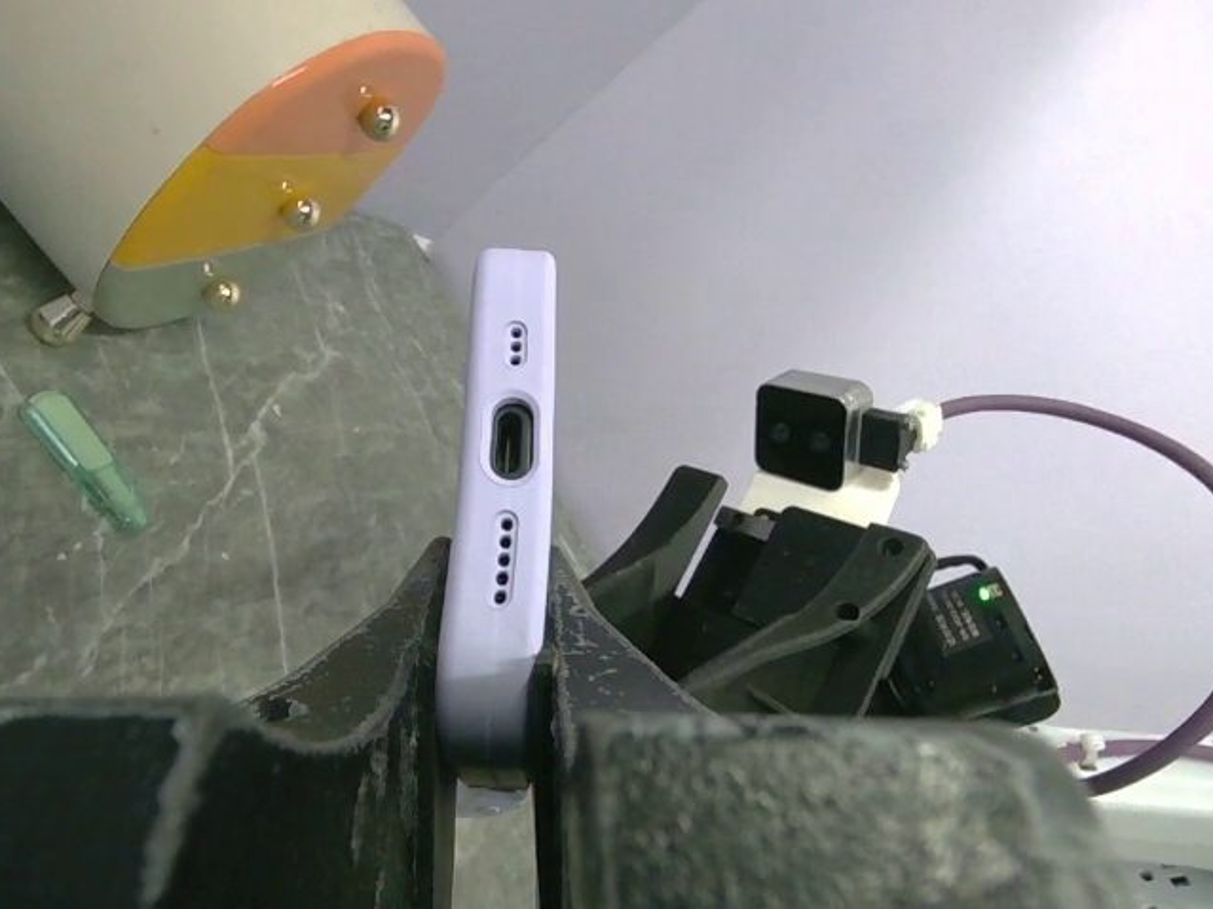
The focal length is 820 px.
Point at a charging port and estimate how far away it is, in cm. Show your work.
Pixel: (515, 420)
Edges: (511, 401), (511, 479)
Size in pixels = 479 - 401 = 78 px
True size ≈ 1.1 cm
Distance = focal length × true size / size in pixels = 820 × 1.1 / 78 = 11.6 cm
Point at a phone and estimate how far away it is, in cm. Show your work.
Pixel: (498, 575)
Edges: (457, 515), (552, 524)
Size in pixels = √((552 - 457)² + (524 - 515)²) = 95 px
True size ≈ 1.2 cm
Distance = focal length × true size / size in pixels = 820 × 1.2 / 95 = 10.4 cm
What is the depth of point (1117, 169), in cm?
68.2
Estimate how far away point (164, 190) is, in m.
0.37
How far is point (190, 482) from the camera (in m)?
0.48
